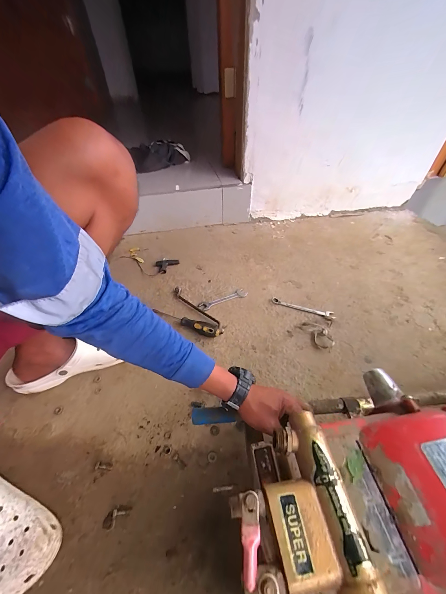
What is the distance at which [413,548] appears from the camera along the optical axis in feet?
0.706

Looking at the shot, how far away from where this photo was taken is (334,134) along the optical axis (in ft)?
2.947

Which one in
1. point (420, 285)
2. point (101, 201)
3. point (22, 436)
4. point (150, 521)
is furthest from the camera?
point (420, 285)

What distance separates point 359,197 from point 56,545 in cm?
147.2

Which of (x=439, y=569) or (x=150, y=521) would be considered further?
(x=150, y=521)

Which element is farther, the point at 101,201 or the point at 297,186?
the point at 297,186

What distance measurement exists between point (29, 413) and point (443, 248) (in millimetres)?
1465

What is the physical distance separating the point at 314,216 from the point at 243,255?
1.569 feet

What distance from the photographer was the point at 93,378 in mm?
545

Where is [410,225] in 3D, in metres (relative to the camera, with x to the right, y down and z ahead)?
(0.883, -0.338, 1.139)

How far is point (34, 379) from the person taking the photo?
19.81 inches

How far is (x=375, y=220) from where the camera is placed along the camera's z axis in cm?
113.3

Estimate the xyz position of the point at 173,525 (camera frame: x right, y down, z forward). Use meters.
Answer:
(-0.081, 0.373, 0.384)

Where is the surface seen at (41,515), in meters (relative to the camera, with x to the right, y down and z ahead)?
(-0.285, 0.343, 0.368)

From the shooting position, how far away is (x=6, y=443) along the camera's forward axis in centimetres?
45.9

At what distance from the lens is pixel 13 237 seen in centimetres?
21.2

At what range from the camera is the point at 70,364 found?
511 millimetres

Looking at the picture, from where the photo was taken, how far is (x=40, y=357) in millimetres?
467

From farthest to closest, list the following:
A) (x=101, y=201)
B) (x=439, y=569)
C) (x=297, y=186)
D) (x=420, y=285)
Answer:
1. (x=297, y=186)
2. (x=420, y=285)
3. (x=101, y=201)
4. (x=439, y=569)

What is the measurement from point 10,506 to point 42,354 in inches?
9.22

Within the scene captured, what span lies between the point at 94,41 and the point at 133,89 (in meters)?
0.325

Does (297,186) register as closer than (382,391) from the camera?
No

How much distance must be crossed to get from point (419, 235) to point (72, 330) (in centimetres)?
133.3
